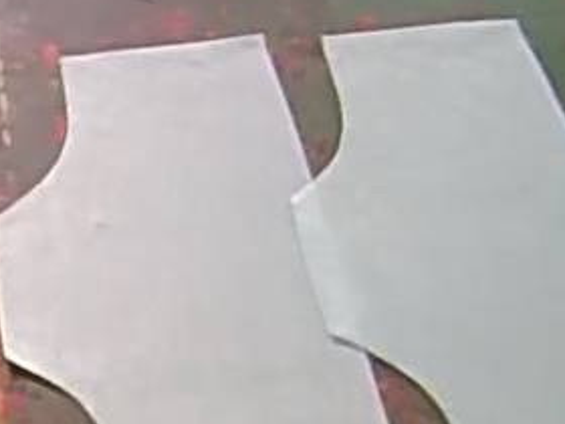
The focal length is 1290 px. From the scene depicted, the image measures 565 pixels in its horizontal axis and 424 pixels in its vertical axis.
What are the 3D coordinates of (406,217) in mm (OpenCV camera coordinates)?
(64, 3, 673)

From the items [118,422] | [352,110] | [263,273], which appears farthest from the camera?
[352,110]

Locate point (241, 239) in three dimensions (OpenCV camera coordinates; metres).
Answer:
(-0.021, 0.014, 0.654)

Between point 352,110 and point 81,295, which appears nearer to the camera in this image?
point 81,295

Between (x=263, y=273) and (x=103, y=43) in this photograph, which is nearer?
(x=263, y=273)

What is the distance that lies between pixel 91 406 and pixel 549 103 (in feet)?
1.04

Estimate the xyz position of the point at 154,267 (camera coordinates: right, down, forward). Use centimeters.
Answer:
(-6.3, 2.7, 63.9)

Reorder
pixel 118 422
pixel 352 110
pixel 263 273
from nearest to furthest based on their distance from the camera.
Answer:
pixel 118 422 < pixel 263 273 < pixel 352 110

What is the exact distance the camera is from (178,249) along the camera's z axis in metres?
0.65

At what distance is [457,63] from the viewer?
754 millimetres

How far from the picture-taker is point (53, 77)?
28.92 inches

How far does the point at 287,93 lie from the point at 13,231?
17.9cm

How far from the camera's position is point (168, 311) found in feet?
2.03

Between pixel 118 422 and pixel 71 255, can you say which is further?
pixel 71 255

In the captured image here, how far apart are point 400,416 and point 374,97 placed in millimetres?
205

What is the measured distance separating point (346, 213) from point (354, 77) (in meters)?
0.10

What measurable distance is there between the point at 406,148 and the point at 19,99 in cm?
21.7

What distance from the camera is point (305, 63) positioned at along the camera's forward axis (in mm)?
747

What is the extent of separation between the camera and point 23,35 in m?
0.75

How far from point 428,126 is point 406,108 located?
18 millimetres

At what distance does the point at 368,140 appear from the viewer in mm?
710

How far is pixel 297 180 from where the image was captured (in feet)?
2.25

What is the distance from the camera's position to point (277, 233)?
2.170ft
